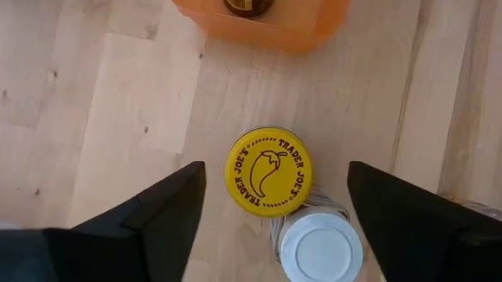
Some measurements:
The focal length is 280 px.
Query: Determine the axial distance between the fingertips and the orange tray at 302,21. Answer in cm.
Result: Approximately 17.8 centimeters
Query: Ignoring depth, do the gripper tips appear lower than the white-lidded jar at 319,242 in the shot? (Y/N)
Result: N
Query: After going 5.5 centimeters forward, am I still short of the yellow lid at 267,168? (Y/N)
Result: N
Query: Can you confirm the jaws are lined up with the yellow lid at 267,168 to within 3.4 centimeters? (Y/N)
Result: Y
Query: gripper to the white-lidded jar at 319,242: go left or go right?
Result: Right
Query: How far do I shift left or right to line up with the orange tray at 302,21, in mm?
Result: 37 millimeters right
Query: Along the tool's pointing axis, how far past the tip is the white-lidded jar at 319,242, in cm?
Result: Approximately 2.2 centimeters
